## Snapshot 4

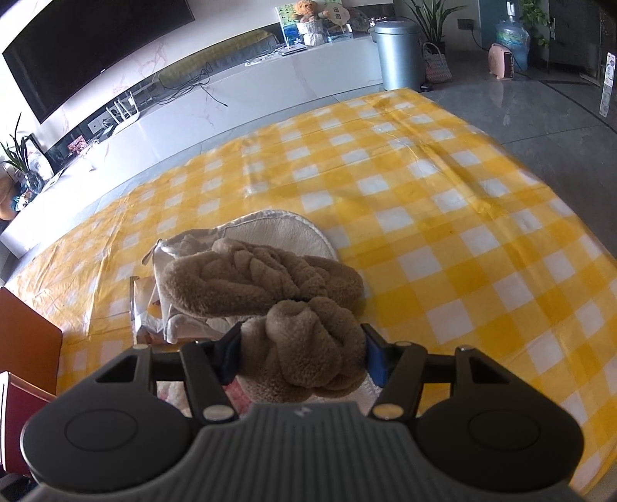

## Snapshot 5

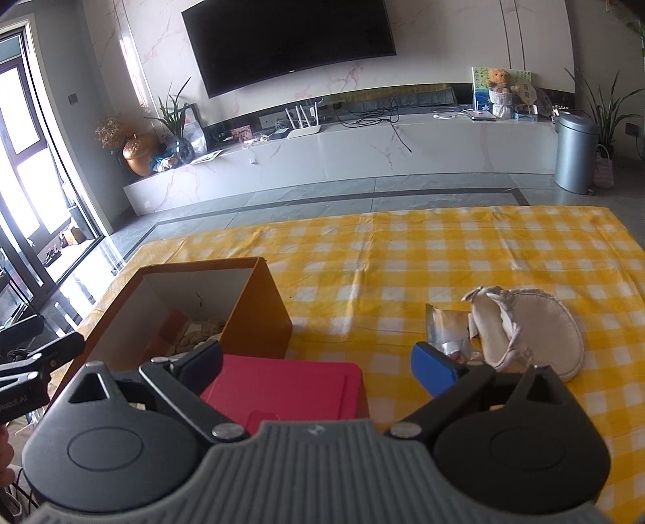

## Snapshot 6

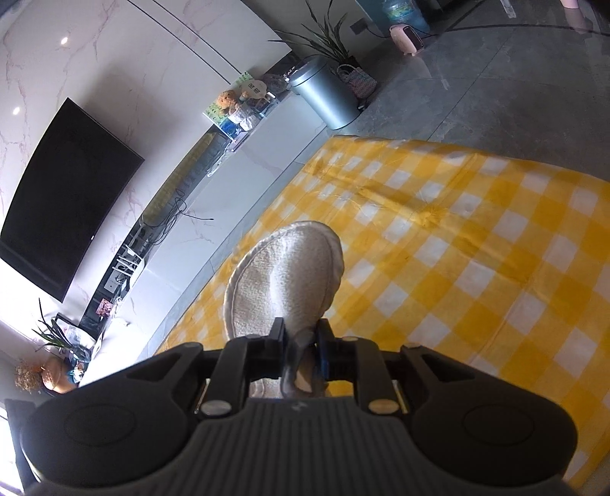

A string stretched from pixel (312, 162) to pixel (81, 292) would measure two hundred three centimetres.
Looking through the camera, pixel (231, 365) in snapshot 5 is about twenty-two centimetres away.
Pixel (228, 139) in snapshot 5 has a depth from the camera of one hundred ninety-nine centimetres.
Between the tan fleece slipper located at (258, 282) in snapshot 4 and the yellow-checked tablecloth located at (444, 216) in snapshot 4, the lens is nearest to the tan fleece slipper.
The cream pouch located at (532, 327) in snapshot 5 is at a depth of twenty-eight centimetres.
